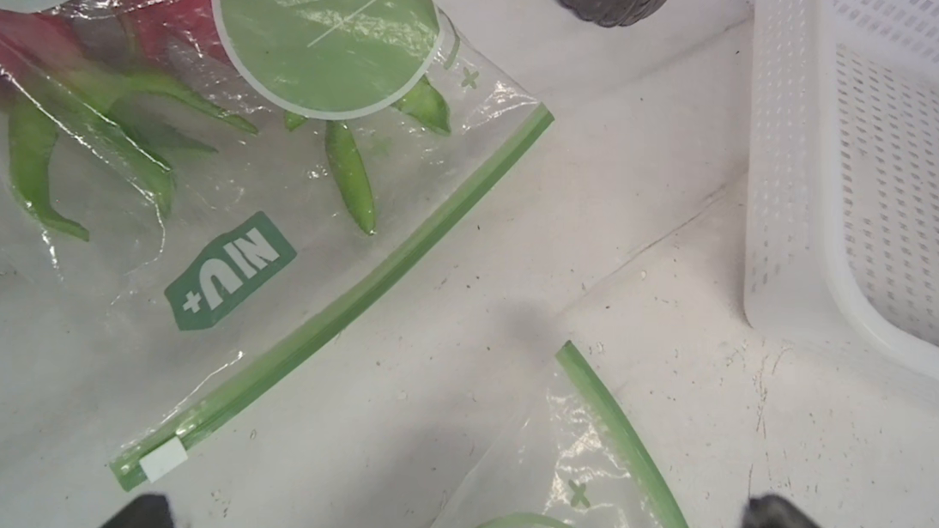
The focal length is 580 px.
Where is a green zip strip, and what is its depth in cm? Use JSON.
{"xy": [218, 408], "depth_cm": 22.3}
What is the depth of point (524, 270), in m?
0.327
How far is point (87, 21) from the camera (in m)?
0.232
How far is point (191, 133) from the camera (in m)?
0.262
